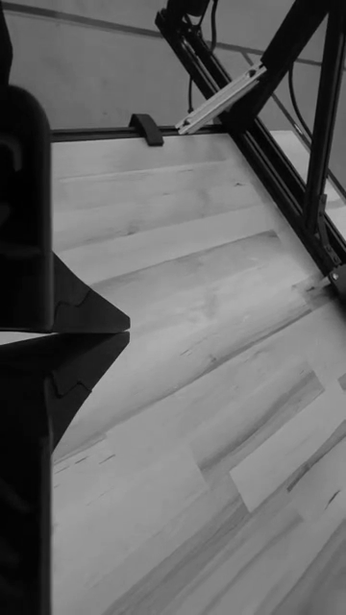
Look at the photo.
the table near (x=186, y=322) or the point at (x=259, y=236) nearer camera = the table near (x=186, y=322)
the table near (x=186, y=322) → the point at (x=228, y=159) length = 31.4 cm
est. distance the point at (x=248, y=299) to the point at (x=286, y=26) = 37.1 cm
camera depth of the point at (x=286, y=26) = 41.5 cm
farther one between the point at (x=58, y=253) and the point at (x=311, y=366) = the point at (x=311, y=366)
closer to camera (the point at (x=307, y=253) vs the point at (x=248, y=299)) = the point at (x=248, y=299)
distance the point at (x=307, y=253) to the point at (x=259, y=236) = 9.3 cm
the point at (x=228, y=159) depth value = 51.3 cm
